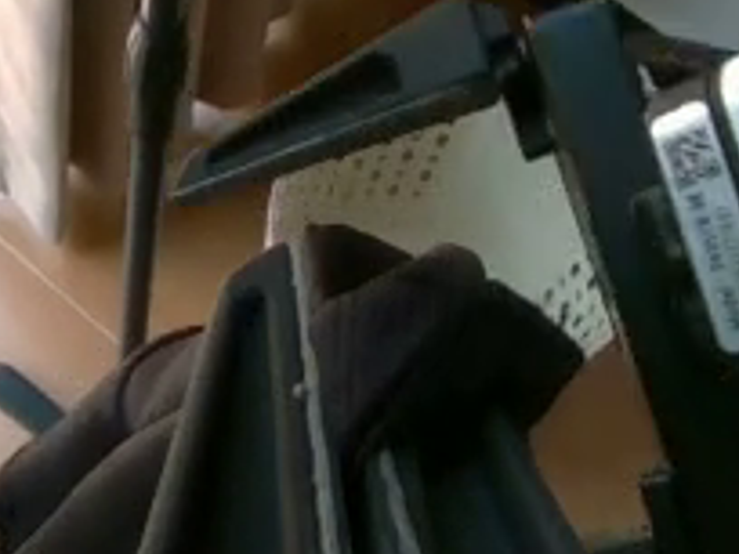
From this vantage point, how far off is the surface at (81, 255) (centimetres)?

139

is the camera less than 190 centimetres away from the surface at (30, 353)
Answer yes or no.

Yes

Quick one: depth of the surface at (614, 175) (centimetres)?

23

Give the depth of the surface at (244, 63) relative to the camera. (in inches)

57

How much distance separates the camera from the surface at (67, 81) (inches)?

46

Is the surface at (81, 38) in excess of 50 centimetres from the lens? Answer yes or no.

Yes

